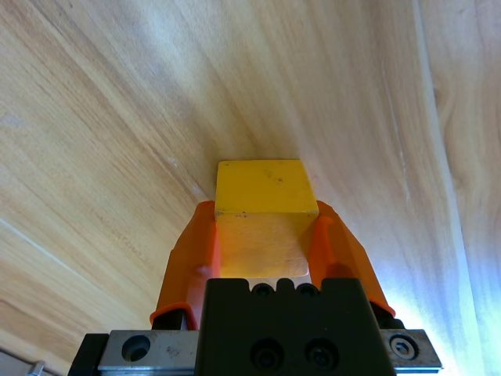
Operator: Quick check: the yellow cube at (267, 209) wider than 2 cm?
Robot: Yes
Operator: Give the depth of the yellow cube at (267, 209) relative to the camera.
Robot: 12.0 cm
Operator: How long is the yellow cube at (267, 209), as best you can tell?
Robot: 5.5 cm
